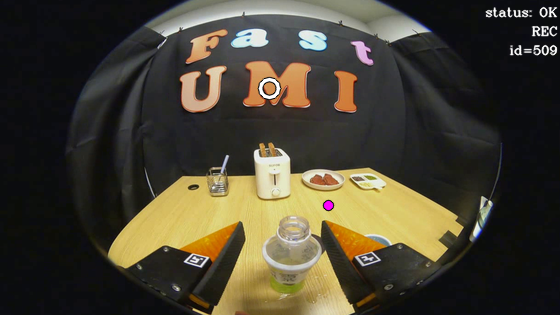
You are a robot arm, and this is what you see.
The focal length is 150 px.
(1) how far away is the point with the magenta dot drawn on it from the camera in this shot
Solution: Roughly 430 mm.
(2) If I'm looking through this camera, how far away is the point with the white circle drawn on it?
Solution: Roughly 667 mm.
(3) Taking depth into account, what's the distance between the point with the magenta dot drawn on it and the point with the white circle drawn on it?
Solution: Roughly 639 mm.
